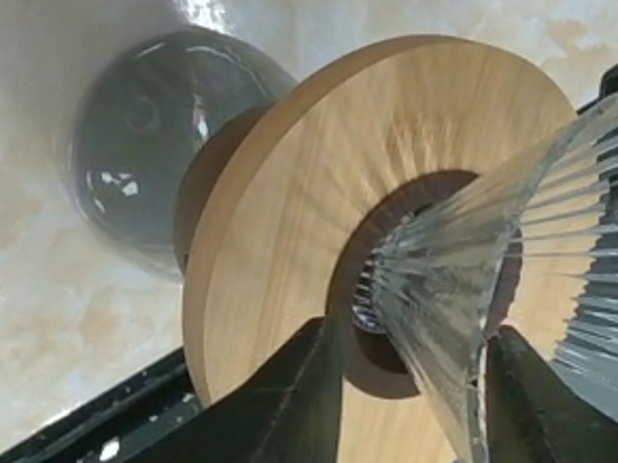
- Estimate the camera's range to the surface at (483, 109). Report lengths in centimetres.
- It's 19.2 cm away.
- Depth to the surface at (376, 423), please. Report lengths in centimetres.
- Estimated at 20.9 cm.
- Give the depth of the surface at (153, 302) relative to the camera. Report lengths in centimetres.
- Estimated at 33.1 cm.
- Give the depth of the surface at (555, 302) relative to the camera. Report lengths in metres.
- Its depth is about 0.212 m.
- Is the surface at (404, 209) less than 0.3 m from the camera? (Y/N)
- Y
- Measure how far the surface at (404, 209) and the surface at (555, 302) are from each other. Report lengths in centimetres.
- Approximately 5.3 cm.
